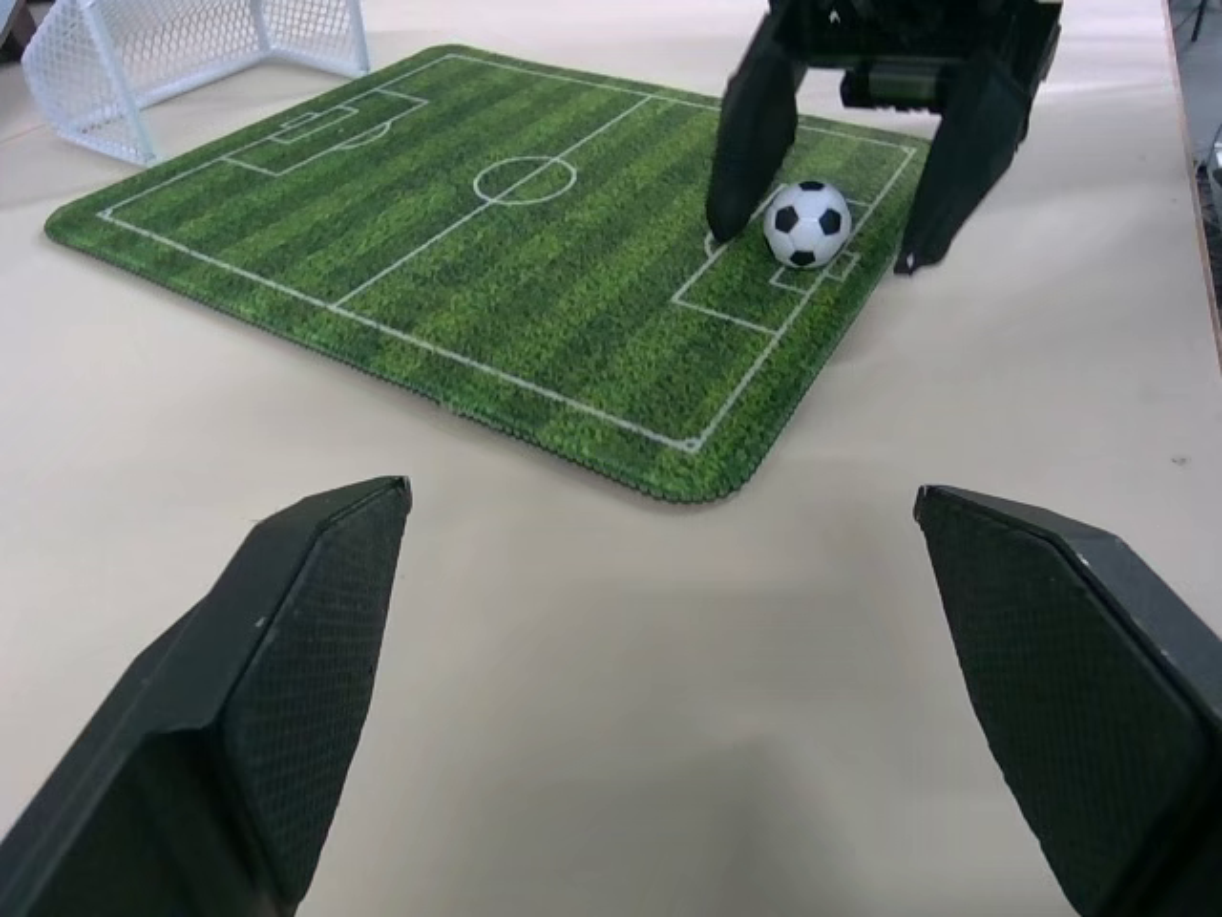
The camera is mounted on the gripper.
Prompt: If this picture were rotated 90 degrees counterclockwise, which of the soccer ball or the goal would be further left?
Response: the goal

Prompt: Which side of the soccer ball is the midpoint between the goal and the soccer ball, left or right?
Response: left

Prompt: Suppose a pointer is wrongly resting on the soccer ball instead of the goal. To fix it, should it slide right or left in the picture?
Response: left

